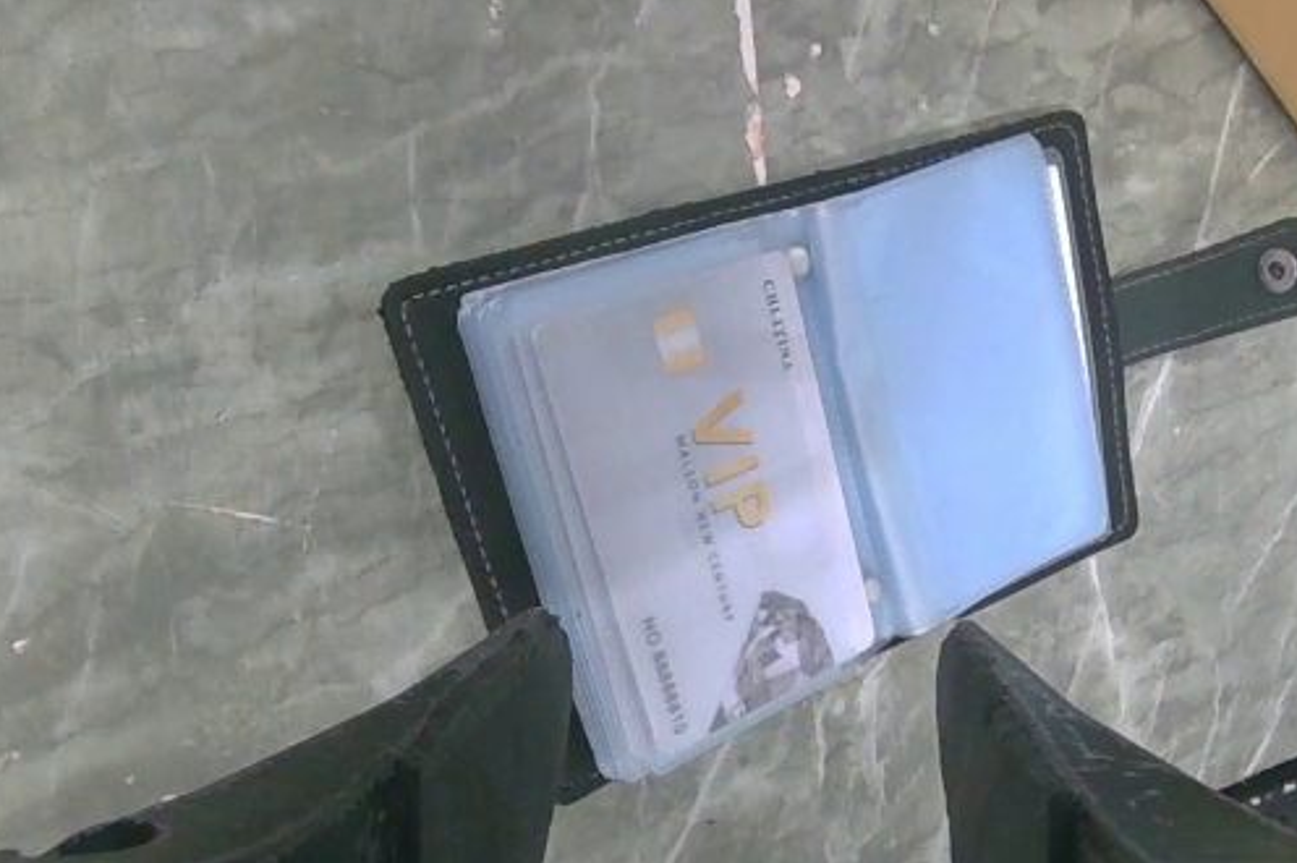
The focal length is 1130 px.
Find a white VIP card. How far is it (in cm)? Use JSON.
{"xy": [673, 367], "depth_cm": 20.7}
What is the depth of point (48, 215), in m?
0.171
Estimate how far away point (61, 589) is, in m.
0.180
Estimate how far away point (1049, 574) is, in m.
0.273
